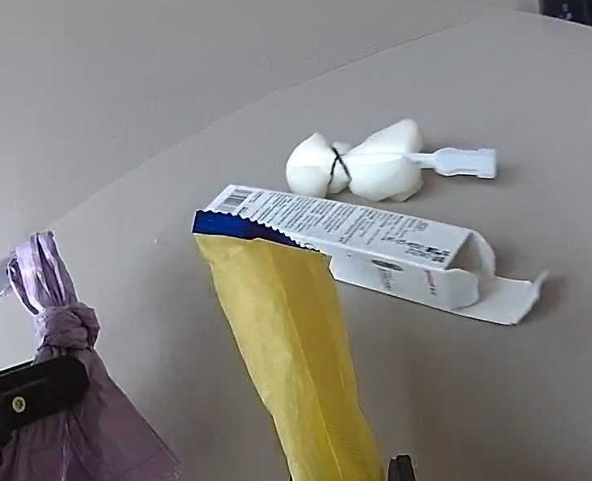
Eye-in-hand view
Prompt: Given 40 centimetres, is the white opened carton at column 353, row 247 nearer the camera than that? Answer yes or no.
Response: Yes.

